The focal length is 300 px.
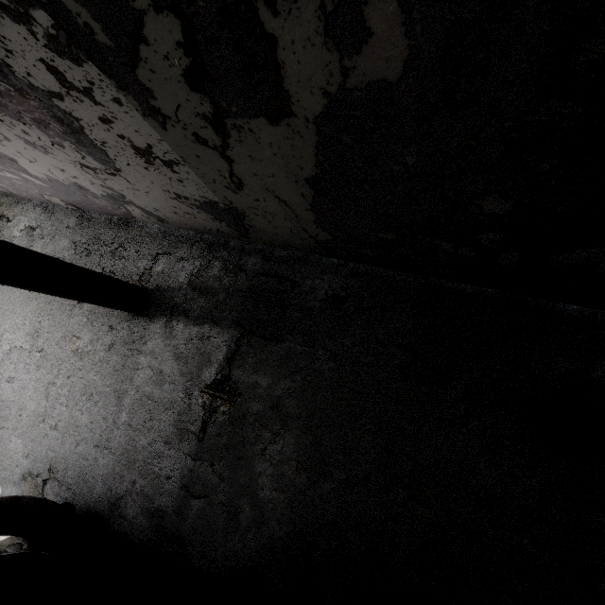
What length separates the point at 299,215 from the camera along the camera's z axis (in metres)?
4.24

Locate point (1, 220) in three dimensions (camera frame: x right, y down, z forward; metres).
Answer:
(-7.91, -2.15, 7.95)

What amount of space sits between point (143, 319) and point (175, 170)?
11.9 ft

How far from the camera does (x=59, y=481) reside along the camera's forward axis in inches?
239

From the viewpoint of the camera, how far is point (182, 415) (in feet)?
18.9

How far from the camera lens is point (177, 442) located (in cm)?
569

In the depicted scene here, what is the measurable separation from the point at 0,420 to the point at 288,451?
21.7ft

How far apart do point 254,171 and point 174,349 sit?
4.15 metres

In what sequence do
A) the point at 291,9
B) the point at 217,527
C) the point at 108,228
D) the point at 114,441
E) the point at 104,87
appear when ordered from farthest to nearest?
the point at 108,228, the point at 114,441, the point at 217,527, the point at 104,87, the point at 291,9

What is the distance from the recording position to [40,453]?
6.30 metres

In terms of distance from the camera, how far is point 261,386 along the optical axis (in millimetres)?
5555

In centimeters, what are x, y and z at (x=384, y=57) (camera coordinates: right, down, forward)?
(48, -143, 177)

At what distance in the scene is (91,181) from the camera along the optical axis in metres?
5.20

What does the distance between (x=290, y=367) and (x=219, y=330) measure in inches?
63.5

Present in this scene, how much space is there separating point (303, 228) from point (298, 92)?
2.51m

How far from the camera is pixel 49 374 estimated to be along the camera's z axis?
6.64 metres

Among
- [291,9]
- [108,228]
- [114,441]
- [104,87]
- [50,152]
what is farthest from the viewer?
[108,228]

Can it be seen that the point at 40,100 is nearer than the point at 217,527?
Yes

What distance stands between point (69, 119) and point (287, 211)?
2.68 m

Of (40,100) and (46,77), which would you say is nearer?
(46,77)

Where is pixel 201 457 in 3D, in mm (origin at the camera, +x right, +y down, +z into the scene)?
(-1842, 2828, 5535)

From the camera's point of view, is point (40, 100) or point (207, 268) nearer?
point (40, 100)

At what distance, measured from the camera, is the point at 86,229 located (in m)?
7.24
